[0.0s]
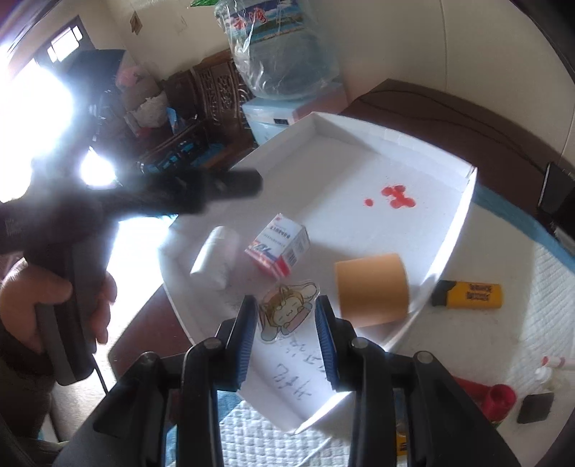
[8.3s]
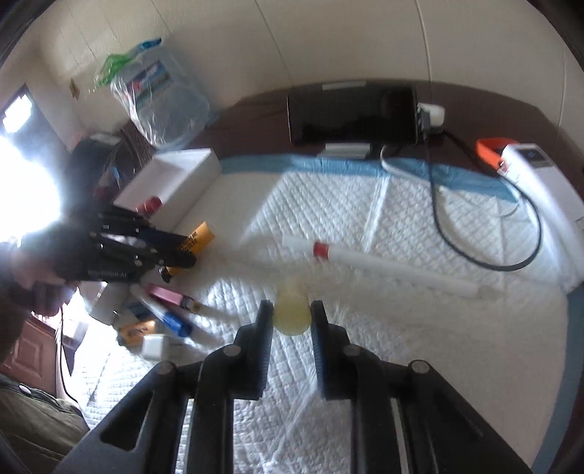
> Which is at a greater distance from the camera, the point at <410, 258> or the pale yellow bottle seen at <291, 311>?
the point at <410, 258>
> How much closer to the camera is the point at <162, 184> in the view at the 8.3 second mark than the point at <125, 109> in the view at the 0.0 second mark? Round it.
107 centimeters
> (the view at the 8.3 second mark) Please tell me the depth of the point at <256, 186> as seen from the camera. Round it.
~28 centimeters
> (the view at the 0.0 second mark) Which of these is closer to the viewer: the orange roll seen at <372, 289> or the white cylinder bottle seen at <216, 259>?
the orange roll
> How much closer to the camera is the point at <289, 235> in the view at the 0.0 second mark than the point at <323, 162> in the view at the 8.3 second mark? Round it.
7 centimeters
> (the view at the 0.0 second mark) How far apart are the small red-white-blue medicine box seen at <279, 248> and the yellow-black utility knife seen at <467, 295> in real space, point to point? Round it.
~17 centimeters
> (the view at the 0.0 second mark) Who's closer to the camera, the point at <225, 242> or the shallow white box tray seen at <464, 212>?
the shallow white box tray seen at <464, 212>
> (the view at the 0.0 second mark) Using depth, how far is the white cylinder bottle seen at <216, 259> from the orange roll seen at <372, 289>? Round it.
~14 centimeters
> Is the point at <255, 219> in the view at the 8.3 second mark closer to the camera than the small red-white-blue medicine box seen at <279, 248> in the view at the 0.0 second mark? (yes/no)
no
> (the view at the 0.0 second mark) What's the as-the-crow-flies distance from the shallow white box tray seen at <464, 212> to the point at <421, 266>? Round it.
~6 centimeters
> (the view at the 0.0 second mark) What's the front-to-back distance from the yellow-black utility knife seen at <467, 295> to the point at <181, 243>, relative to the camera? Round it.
~12 centimeters
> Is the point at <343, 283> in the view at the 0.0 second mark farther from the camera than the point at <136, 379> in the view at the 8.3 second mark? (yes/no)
no
